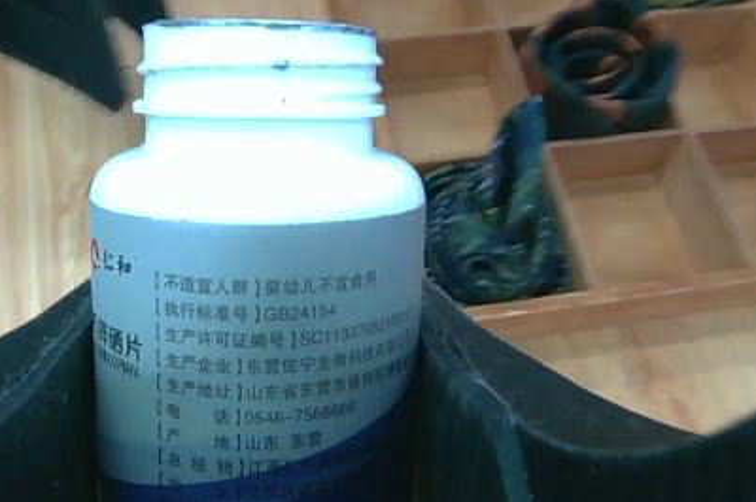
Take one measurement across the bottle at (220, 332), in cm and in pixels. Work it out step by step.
Actual size ≈ 4.5 cm
Endpoints: (95, 332), (418, 332)
Size in pixels = 418 - 95 = 323 px
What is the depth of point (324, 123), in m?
0.096
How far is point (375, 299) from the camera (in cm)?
9.6
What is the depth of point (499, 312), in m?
0.346
